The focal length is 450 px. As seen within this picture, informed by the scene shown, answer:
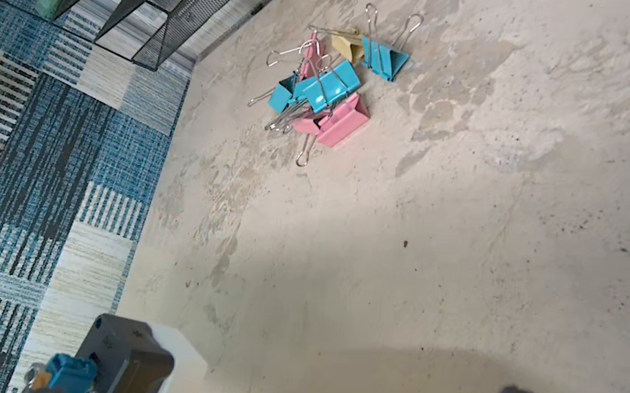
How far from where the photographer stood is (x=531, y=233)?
265 mm

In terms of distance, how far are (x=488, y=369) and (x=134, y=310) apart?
0.56 metres

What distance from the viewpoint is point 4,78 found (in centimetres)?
72.0

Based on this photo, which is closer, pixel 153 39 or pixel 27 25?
pixel 153 39

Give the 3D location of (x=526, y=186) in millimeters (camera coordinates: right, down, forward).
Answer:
(122, -7, 277)

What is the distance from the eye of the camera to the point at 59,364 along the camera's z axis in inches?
7.18

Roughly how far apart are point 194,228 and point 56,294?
0.32 metres

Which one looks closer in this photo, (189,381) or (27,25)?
(189,381)

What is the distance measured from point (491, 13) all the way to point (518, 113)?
9.0 centimetres

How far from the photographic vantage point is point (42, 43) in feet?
2.51

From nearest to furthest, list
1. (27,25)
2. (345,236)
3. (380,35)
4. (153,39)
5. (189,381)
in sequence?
(189,381) < (345,236) < (380,35) < (153,39) < (27,25)

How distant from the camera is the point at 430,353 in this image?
0.944 feet

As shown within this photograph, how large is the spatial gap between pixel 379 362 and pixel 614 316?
0.458 feet

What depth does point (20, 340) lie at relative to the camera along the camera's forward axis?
70.4 cm

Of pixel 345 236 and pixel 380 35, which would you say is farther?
pixel 380 35

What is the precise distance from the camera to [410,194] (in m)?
0.34

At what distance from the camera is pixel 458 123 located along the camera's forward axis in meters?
0.33

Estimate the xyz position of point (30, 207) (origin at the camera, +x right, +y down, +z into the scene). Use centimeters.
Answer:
(-48.1, 1.6, 73.0)

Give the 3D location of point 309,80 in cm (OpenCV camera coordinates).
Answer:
(-0.8, -11.9, 48.3)

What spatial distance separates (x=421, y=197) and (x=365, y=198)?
5.8 centimetres

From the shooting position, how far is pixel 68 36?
0.80 m

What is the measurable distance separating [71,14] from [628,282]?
90.0 centimetres

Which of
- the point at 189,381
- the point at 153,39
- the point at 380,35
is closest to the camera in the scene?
the point at 189,381
